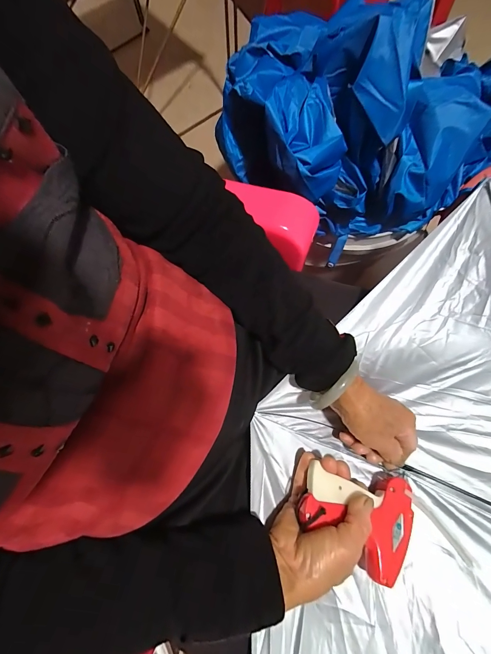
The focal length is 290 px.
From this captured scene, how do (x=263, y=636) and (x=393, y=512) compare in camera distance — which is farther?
(x=393, y=512)

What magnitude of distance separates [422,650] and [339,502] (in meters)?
0.15

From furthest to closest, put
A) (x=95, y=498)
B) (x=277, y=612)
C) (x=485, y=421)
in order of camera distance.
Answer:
(x=485, y=421) → (x=277, y=612) → (x=95, y=498)

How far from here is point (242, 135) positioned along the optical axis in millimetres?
370

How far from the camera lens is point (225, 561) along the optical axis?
9.95 inches

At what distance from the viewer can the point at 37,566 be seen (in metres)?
0.22

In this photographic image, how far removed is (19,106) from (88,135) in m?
0.06

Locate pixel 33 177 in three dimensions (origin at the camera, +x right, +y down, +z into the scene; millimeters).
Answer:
(-112, -79, 155)

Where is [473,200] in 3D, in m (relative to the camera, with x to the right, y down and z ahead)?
(0.244, -0.136, 0.315)

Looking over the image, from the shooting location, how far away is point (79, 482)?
19.4cm

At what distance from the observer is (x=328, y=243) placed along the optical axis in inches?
20.03

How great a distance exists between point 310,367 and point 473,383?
0.680 feet

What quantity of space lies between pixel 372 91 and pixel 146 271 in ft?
1.03

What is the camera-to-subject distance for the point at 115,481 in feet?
0.68

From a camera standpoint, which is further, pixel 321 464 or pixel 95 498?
pixel 321 464

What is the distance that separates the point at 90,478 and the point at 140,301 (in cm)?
12.8

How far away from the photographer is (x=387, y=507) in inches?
12.27

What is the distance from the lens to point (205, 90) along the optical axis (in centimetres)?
102.4

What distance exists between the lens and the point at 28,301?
148mm

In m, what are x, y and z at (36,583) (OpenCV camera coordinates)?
(-0.150, 0.184, 0.211)

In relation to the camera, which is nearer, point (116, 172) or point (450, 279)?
point (116, 172)

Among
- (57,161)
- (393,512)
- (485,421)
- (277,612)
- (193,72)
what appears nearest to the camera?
(57,161)

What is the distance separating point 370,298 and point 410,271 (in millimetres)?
52
